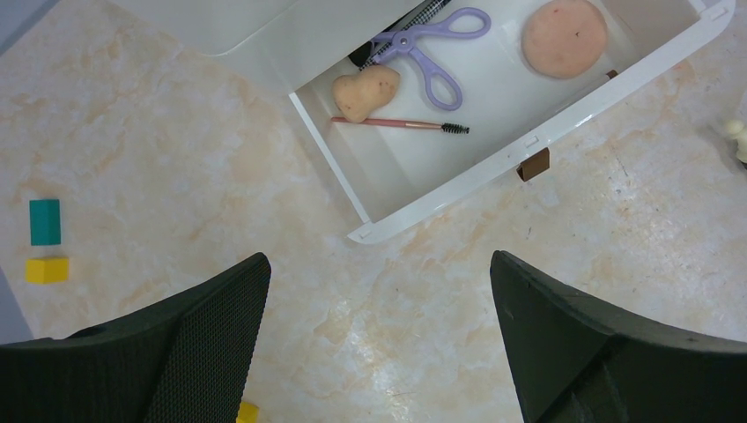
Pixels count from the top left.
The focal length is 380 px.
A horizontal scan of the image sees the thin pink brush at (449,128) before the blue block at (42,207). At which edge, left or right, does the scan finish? left
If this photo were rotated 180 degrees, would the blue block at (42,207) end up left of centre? no
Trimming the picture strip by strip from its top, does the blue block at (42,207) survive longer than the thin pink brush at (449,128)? yes
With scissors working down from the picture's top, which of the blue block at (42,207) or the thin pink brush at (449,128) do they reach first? the thin pink brush
